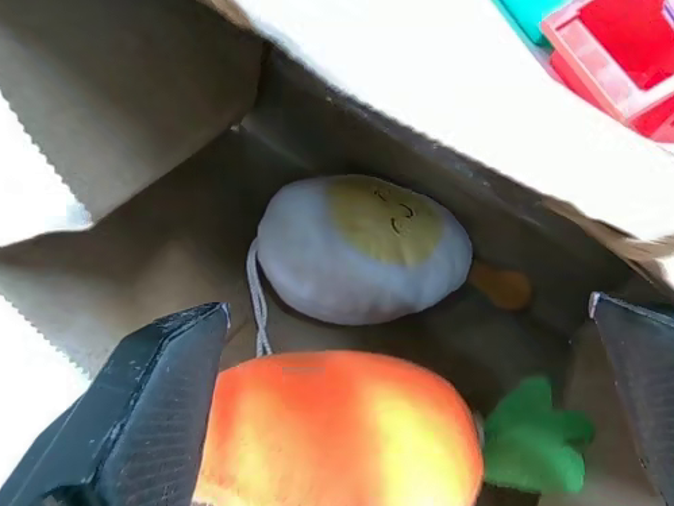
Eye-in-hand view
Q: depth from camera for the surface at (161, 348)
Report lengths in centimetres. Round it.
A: around 7 centimetres
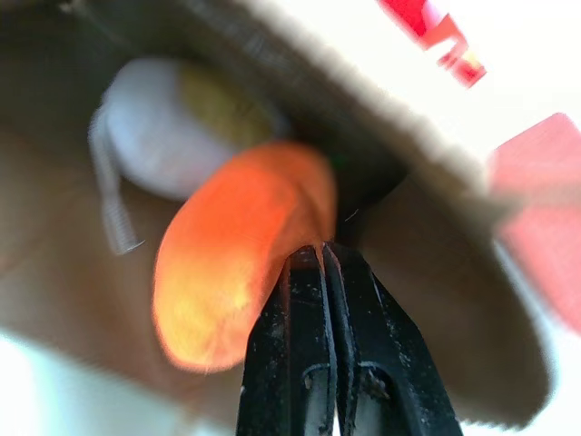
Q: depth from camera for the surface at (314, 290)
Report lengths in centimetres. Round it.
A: around 7 centimetres
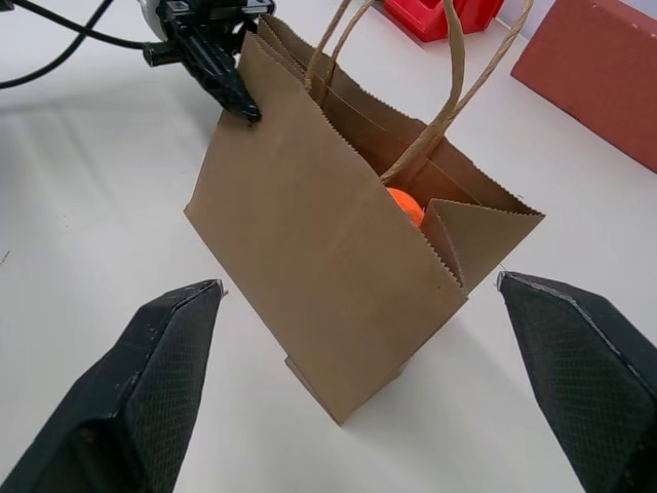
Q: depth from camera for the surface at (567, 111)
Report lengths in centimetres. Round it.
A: around 55 centimetres
